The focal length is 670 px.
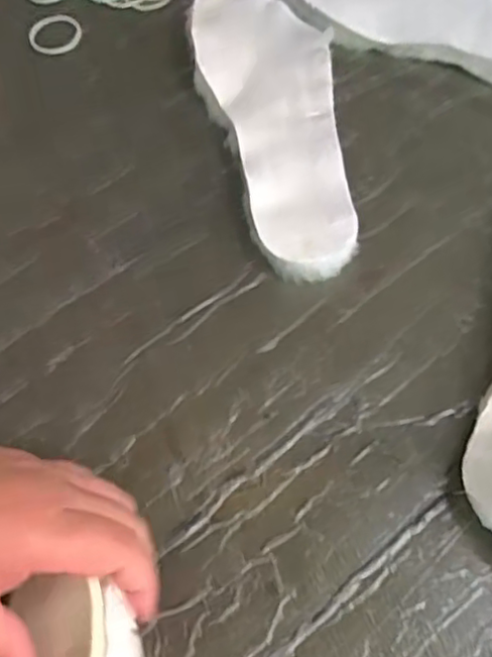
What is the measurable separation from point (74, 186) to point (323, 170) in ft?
0.568

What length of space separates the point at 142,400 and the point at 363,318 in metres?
0.142

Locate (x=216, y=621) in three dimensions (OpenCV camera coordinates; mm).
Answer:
(-15, 144, 314)

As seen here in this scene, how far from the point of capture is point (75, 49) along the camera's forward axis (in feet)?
1.850

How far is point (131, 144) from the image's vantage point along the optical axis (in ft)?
1.651

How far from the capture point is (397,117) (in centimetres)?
50.9

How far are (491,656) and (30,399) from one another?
283 mm

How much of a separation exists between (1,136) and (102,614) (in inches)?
15.09

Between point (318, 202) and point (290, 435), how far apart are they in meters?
0.157

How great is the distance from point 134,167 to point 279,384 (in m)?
0.203

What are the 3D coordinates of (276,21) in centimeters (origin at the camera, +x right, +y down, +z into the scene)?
(2.3, -22.7, 53.1)

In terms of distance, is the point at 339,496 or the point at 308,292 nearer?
the point at 339,496

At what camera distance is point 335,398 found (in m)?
0.382

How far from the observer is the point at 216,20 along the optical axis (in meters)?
0.534

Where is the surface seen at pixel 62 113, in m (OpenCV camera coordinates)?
(-0.139, -0.160, 0.531)

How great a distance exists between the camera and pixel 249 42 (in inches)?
20.52

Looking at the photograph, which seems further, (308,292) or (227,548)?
(308,292)

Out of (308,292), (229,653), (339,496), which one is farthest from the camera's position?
(308,292)

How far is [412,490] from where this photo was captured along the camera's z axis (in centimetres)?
34.8

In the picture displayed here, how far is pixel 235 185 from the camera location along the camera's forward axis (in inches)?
18.67

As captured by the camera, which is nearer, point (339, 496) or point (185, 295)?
point (339, 496)

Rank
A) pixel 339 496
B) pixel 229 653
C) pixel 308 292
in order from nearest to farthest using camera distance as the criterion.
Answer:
pixel 229 653
pixel 339 496
pixel 308 292

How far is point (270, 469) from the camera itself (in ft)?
1.181
